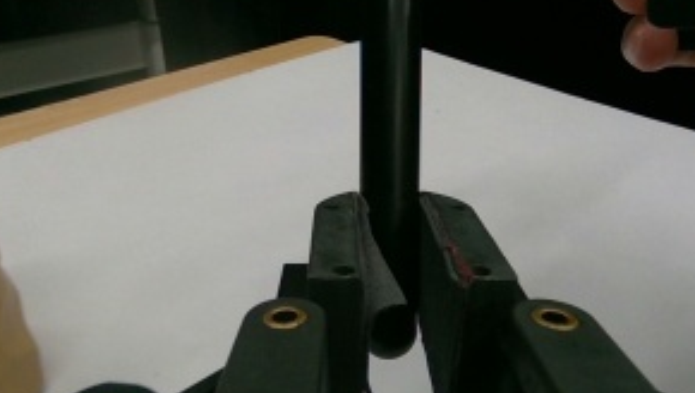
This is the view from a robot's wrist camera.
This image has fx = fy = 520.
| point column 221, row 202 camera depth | 312 millimeters |
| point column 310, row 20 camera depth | 1497 millimeters |
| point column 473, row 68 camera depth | 546 millimeters |
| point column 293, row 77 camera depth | 488 millimeters |
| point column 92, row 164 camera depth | 341 millimeters |
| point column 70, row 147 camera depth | 357 millimeters |
